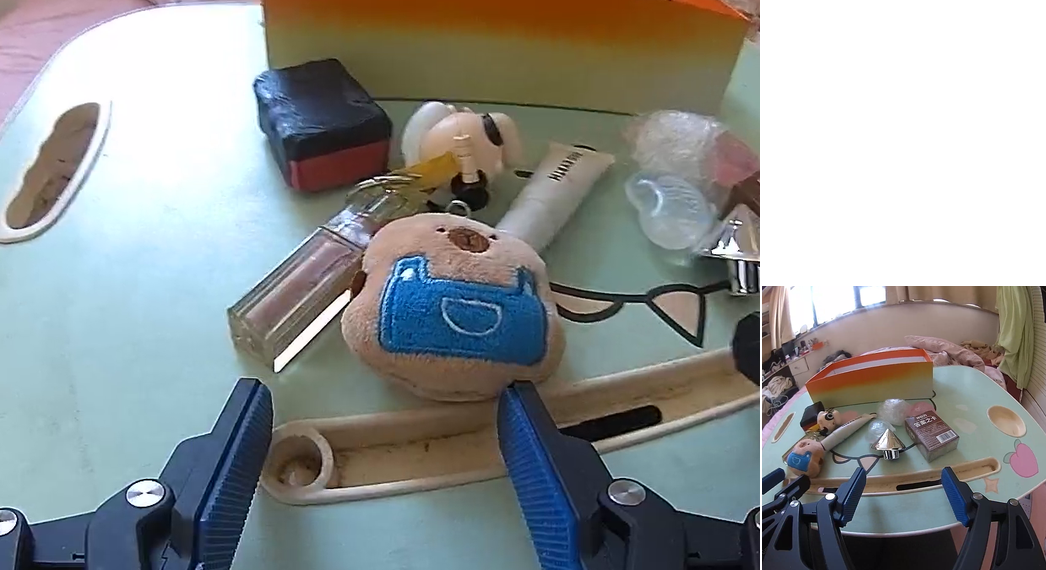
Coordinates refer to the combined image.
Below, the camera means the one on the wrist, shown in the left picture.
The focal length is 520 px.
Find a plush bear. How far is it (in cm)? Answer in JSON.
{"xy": [455, 318], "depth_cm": 11.7}
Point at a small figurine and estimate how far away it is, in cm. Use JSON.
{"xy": [462, 141], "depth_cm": 16.2}
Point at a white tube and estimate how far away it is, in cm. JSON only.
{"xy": [555, 191], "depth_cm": 16.9}
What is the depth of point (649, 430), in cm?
12.7
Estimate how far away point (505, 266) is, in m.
0.127
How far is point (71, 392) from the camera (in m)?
0.129
